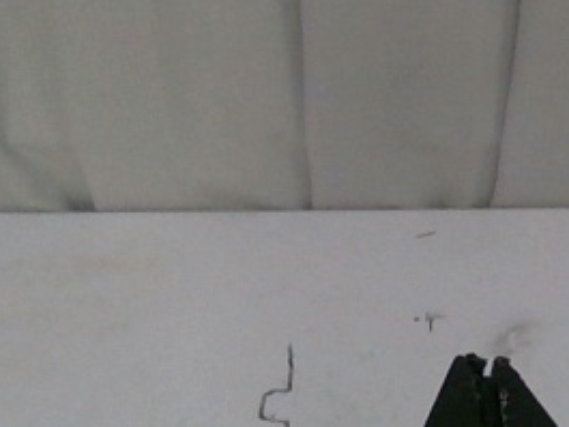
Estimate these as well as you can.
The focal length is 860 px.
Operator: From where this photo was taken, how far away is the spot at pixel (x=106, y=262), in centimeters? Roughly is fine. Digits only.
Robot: 54
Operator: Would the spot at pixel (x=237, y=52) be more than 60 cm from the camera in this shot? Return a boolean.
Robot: false
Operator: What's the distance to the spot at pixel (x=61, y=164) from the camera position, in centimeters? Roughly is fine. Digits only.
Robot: 55
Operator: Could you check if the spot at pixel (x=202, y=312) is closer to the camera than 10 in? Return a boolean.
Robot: false
